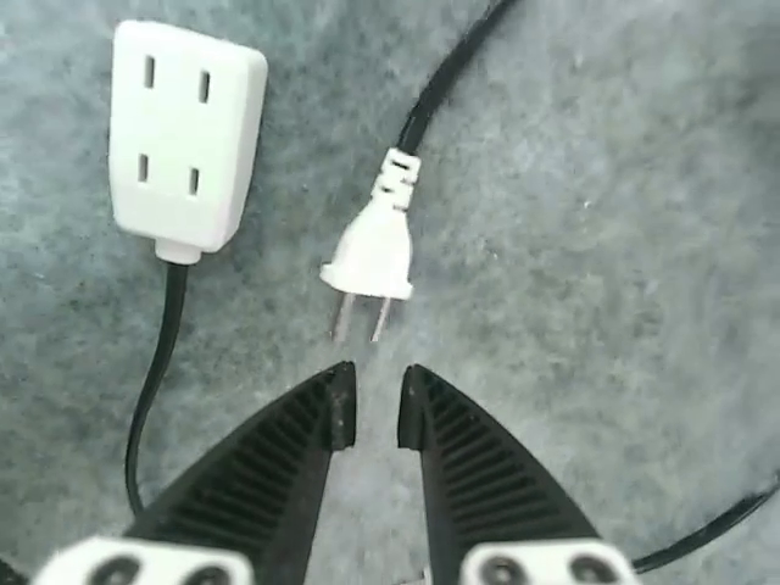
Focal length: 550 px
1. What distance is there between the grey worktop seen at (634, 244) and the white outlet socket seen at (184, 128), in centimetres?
12.3
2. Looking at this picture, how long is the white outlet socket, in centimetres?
5.7
